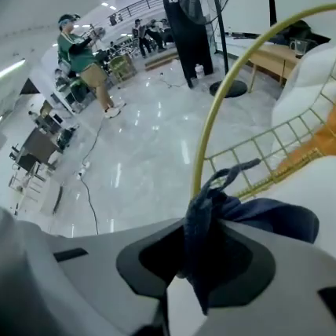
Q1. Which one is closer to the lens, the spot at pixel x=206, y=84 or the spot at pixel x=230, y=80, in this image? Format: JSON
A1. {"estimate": "spot at pixel x=230, y=80"}

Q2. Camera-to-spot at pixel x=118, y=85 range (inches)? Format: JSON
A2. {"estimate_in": 119.3}

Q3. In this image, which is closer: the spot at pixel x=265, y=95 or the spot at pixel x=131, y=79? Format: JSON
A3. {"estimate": "spot at pixel x=265, y=95"}

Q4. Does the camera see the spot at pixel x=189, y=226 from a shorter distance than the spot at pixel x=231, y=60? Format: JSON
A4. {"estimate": true}

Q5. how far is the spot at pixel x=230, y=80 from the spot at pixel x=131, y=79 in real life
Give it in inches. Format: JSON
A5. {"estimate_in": 143.5}

